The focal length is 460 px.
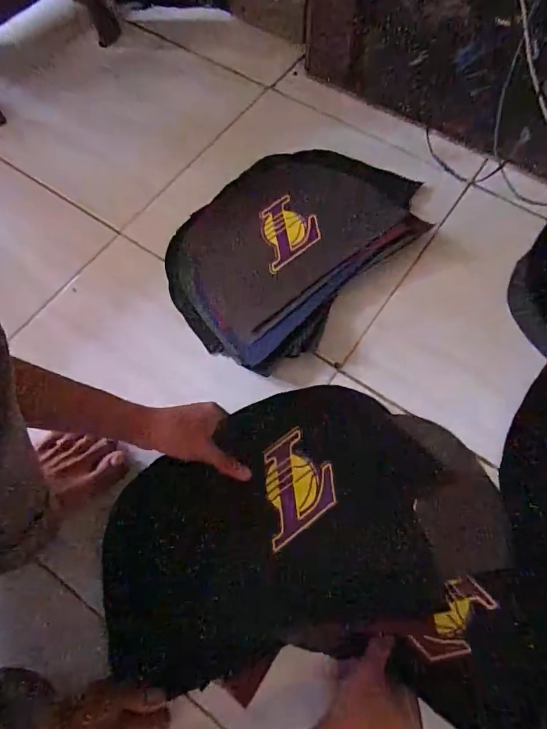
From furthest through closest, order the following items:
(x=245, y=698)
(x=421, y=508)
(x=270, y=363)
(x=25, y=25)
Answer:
(x=25, y=25) → (x=270, y=363) → (x=421, y=508) → (x=245, y=698)

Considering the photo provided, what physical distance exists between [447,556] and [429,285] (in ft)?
1.197

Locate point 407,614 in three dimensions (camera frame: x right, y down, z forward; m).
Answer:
(0.144, 0.270, 0.499)

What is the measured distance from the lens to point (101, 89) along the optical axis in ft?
2.967

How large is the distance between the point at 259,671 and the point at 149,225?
0.947 metres

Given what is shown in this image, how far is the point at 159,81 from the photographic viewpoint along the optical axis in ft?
2.968

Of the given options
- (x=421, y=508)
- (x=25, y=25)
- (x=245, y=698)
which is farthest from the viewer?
(x=25, y=25)

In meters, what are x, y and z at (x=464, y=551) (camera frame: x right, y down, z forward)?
(0.216, 0.212, 0.523)

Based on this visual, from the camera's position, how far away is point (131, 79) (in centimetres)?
90.4

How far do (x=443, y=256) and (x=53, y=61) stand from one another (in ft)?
2.666

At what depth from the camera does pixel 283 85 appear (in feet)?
2.765

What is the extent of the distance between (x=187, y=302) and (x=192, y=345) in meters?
0.065

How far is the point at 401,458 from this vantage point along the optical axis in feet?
1.855

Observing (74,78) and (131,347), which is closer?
(131,347)

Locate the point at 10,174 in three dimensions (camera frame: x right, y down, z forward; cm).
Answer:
(-44.6, -32.2, 78.2)

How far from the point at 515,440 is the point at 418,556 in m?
0.204

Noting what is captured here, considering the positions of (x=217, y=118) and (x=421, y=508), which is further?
(x=217, y=118)

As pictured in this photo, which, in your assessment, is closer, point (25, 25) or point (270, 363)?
point (270, 363)

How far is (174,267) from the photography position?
662mm

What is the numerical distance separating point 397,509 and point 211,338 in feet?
1.079

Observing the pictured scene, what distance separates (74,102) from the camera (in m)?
0.912

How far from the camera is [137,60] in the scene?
0.884 metres

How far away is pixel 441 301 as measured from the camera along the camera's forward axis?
0.664 m
